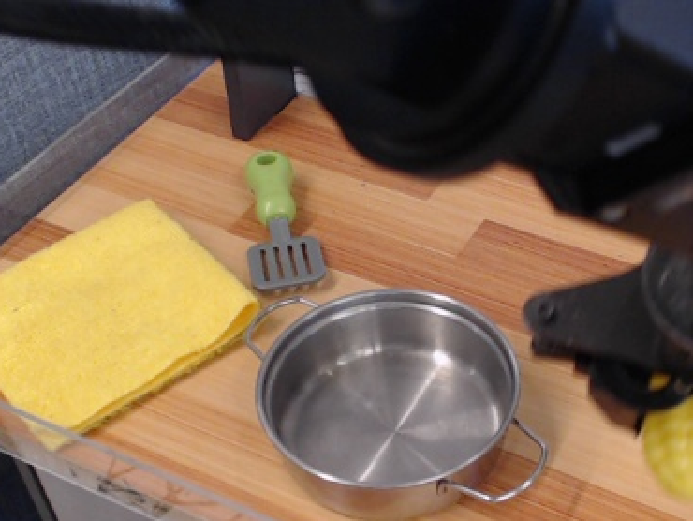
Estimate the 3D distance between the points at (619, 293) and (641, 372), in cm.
2.5
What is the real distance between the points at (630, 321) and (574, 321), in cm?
1.5
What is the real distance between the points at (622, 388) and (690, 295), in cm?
6.7
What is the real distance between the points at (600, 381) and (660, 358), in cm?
2.6
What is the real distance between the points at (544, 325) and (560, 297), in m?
0.009
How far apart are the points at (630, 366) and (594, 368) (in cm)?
1.1
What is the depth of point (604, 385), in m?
0.312
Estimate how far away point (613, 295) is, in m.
0.304
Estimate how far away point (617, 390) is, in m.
0.312
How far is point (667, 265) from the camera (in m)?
0.257
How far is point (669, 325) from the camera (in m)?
0.253
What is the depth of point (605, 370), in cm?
31.3
